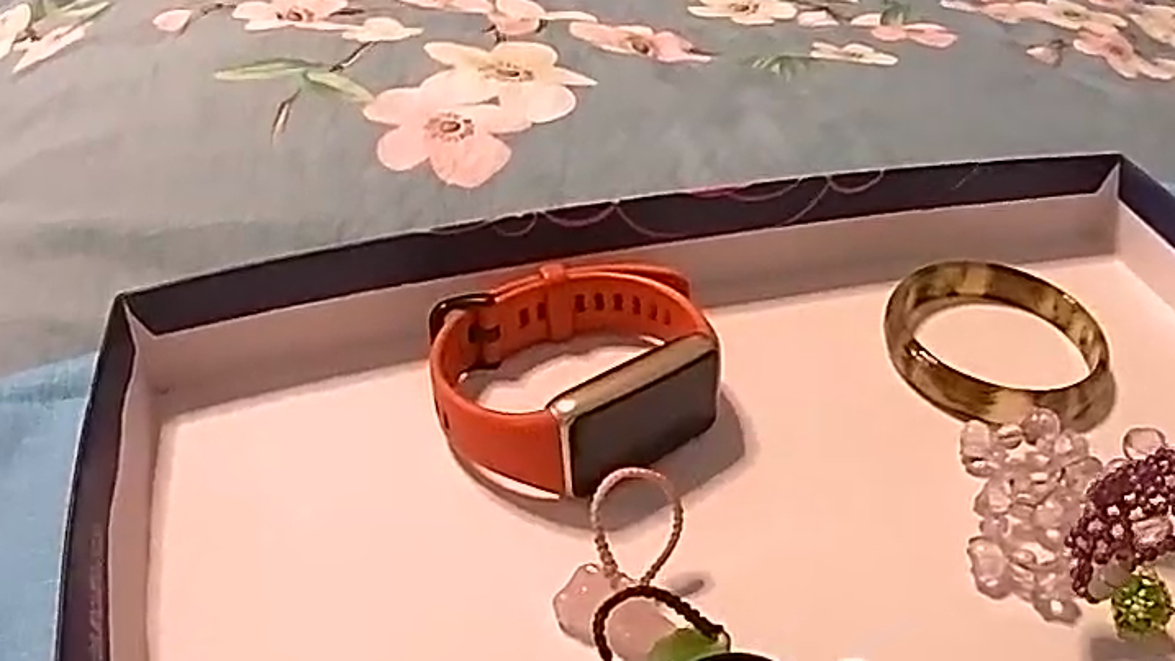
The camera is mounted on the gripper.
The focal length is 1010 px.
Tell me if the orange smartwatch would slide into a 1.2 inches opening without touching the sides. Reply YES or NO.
NO
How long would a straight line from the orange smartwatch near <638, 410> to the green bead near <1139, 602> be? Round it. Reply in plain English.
The orange smartwatch near <638, 410> and the green bead near <1139, 602> sit about 4 inches from each other.
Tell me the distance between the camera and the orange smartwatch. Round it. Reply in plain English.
Looking through the camera, the orange smartwatch is about 8 inches away.
